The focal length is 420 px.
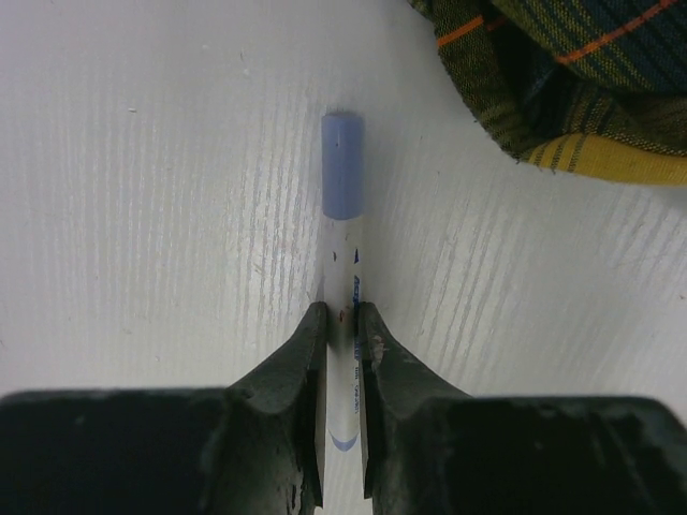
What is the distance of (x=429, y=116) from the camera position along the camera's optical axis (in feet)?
0.41

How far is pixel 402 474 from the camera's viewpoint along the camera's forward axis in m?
0.06

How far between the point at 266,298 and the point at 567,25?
0.12 meters

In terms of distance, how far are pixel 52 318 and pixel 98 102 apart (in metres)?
0.08

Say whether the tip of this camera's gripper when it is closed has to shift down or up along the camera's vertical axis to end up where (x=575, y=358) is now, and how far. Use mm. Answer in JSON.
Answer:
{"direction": "down", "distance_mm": 18}

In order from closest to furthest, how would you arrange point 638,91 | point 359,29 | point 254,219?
point 638,91 → point 359,29 → point 254,219

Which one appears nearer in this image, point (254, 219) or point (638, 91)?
point (638, 91)

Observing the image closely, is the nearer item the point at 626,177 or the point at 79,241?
the point at 626,177

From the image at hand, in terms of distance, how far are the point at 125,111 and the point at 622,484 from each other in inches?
5.80

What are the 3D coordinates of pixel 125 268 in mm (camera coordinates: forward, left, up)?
(148, 80, -4)

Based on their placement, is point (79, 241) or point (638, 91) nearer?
point (638, 91)

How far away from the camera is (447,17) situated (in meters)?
0.10

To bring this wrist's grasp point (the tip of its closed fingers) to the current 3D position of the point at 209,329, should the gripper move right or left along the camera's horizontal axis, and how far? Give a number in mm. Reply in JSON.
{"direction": "left", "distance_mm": 50}

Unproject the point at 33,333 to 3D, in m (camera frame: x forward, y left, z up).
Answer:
(0.159, 0.122, -0.029)

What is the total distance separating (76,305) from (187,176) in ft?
0.22

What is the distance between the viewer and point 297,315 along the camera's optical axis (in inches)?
5.95

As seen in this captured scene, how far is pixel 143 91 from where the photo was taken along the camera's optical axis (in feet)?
0.42

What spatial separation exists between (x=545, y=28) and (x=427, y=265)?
7.9 centimetres

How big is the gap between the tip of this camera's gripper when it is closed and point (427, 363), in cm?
3.8

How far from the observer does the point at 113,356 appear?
16.1cm

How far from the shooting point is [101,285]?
0.495 ft

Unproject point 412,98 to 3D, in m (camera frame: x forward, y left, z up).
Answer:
(0.124, -0.019, 0.047)

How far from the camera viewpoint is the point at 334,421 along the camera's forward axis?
0.514ft

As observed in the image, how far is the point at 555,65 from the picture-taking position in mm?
90

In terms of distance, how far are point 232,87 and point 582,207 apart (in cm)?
11.6

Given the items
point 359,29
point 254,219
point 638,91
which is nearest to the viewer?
point 638,91

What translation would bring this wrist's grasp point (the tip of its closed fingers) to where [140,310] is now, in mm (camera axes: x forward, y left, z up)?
(4, 75, -1)
